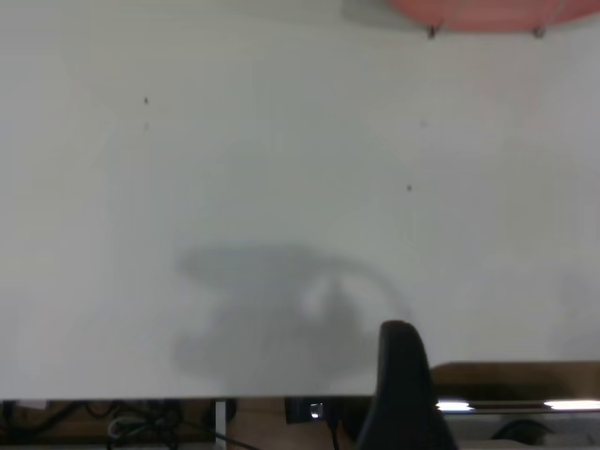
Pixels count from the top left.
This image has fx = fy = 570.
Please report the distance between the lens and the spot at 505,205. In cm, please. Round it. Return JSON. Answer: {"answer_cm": 39}
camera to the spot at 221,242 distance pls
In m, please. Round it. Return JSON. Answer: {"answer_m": 0.39}
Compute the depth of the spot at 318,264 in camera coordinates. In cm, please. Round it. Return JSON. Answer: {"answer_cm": 38}
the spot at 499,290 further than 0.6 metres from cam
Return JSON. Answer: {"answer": false}
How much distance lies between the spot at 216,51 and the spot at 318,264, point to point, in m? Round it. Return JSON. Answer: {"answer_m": 0.17}
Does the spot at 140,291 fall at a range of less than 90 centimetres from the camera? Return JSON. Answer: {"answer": true}
